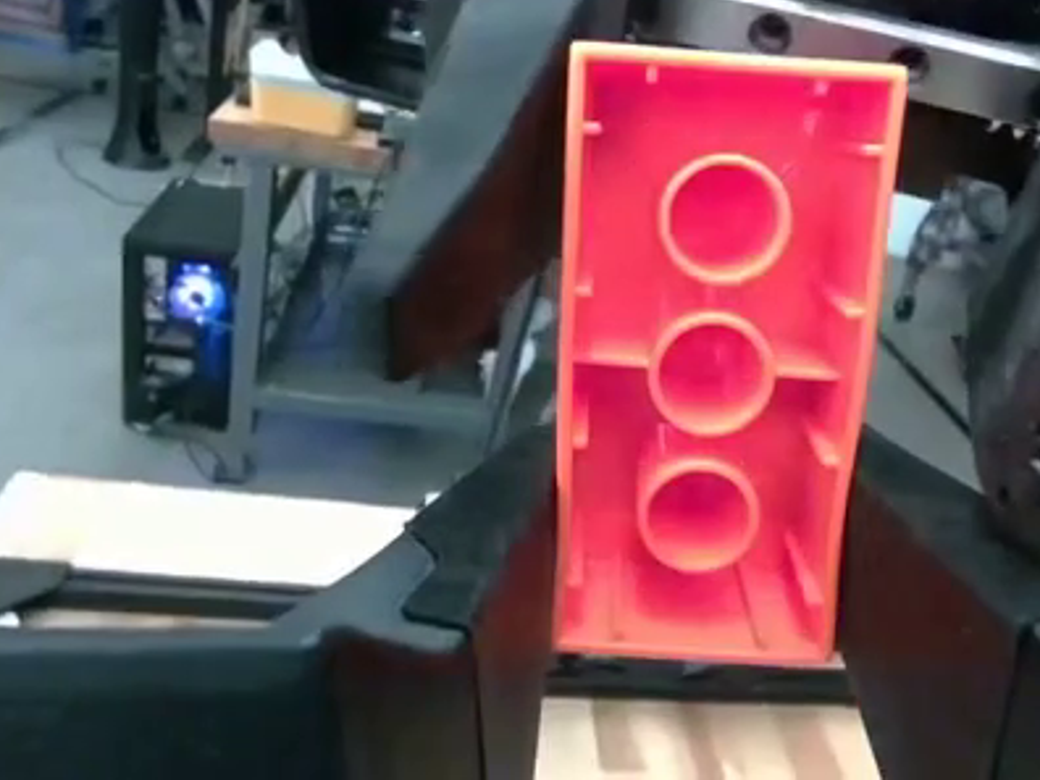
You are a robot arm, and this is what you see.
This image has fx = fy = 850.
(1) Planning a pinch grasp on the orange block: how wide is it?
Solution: Around 3.1 centimeters, I'd say.
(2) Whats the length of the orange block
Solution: Looks like 6.2 centimeters.
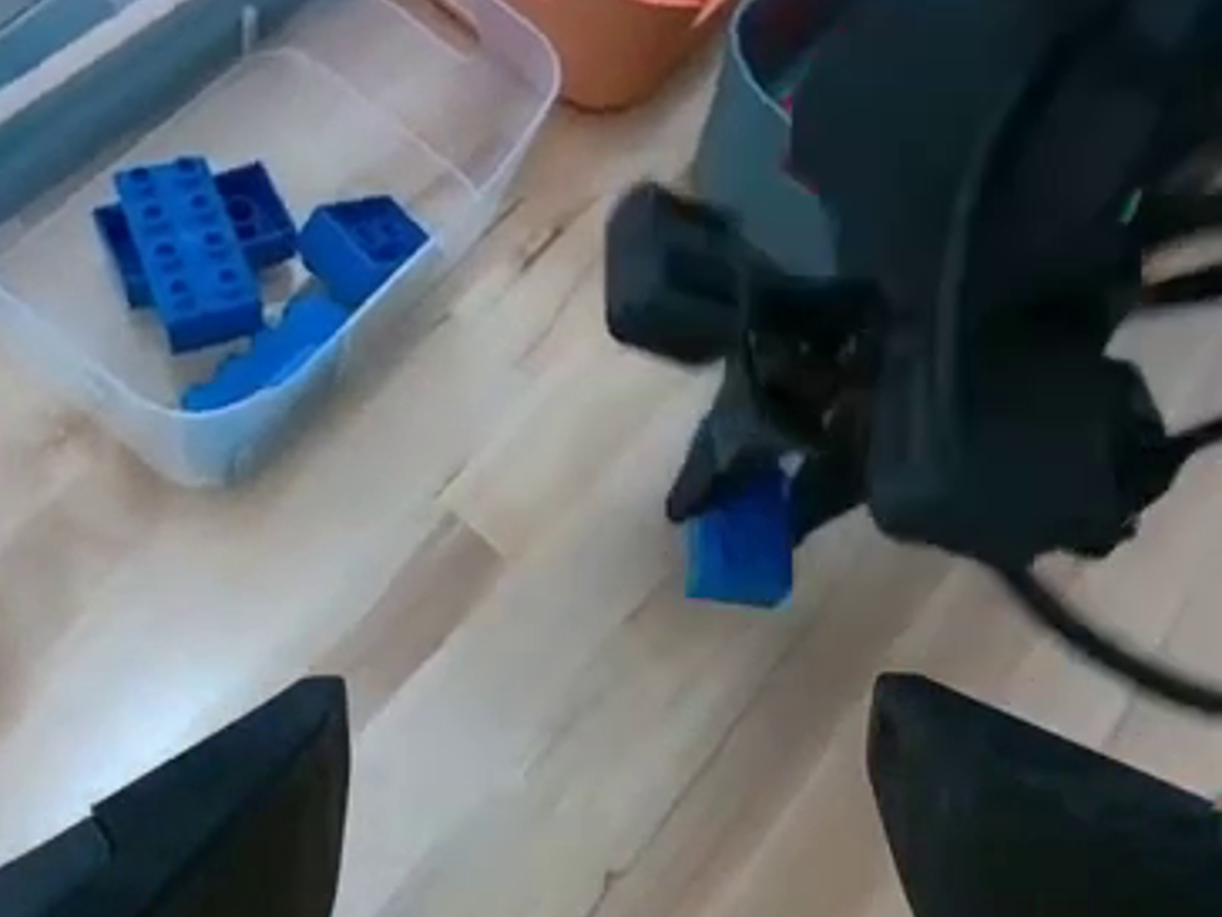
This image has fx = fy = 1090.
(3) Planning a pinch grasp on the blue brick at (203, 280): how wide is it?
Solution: Around 3.1 centimeters, I'd say.
